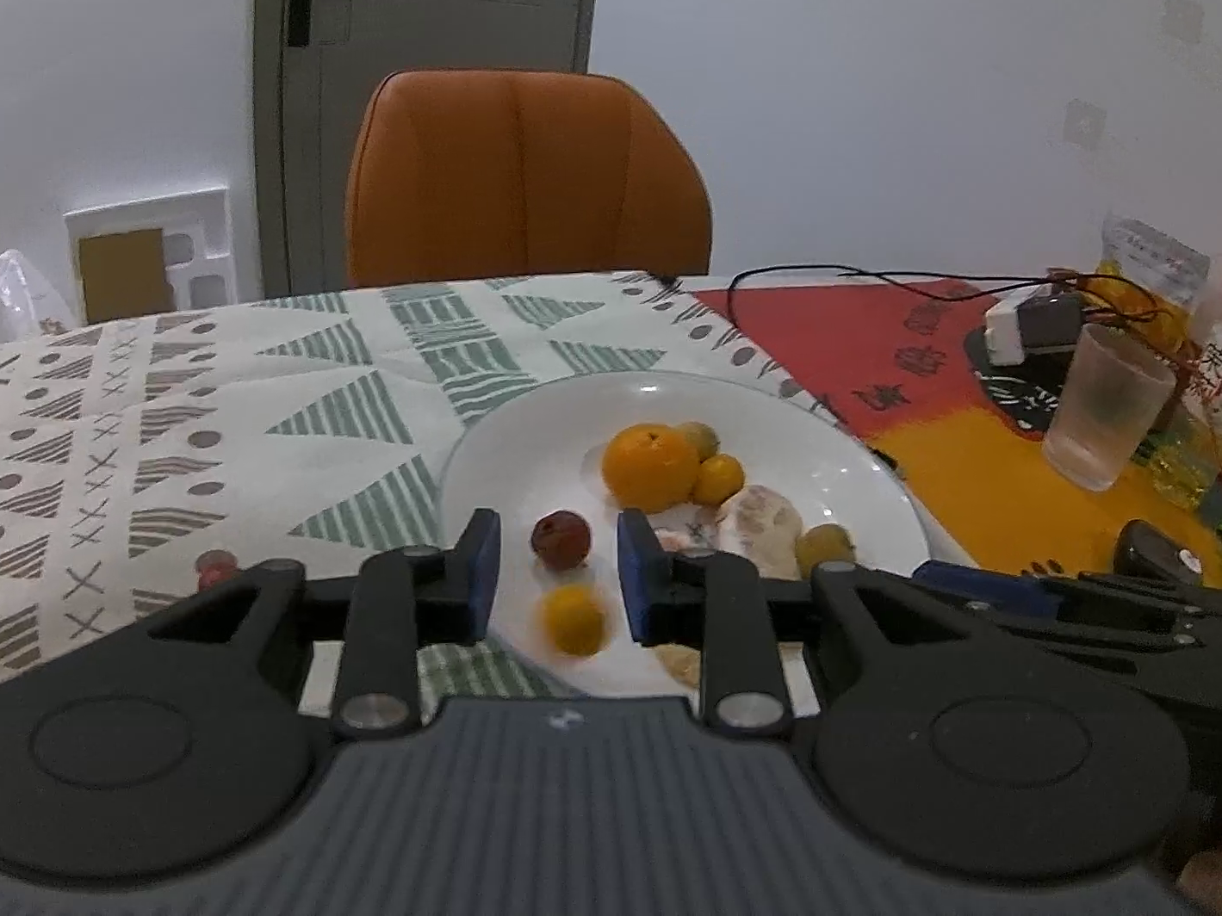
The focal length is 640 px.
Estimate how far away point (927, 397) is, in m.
0.44
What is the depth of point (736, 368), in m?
0.41
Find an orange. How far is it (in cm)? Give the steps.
Location: (648, 463)
Edge pixels: (602, 456), (695, 477)
Span in the image = √((695 - 602)² + (477 - 456)²) = 95 px
Physical span ≈ 4.3 cm
Distance = focal length · physical span / span in the image = 640 · 4.3 / 95 = 29.0 cm
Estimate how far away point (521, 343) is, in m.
0.42
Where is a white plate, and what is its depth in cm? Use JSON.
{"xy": [528, 459], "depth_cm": 28.8}
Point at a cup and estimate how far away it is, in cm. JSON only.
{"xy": [1112, 381], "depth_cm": 31.5}
